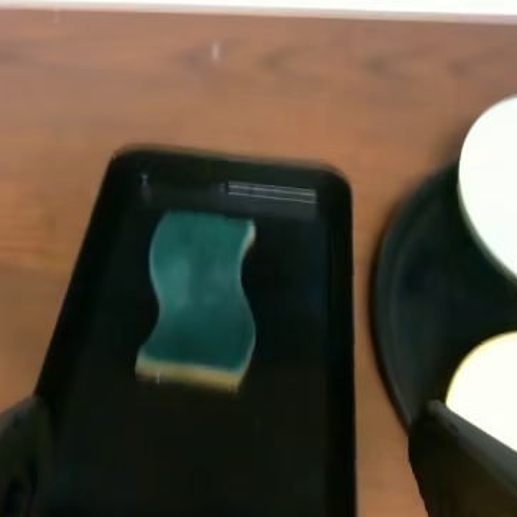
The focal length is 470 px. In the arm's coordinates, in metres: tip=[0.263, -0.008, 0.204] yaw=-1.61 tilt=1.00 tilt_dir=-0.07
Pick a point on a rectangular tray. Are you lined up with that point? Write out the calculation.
Rectangular tray: pixel (303, 365)
Going straight down, the gripper lands at: (212, 498)
Error right in the picture ≈ 0.060 m
Error up in the picture ≈ 0.081 m
Picture right, in the arm's axes = (cos(yaw), sin(yaw)) = (cos(-1.61), sin(-1.61)) = (-0.039, -0.999)
Picture up, in the arm's axes = (-sin(yaw), cos(yaw)) = (0.999, -0.039)
Move = error right · picture right + error up · picture up = 0.060 · (-0.039, -0.999) + 0.081 · (0.999, -0.039) = (0.079, -0.063) m
New position = tip + move = (0.263, -0.008) + (0.079, -0.063) = (0.342, -0.071) m
Length of the move = √(0.079² + (-0.063)²) = 0.101 m
Lined up (within 0.02 m)? 0.101 ≥ 0.02, so no
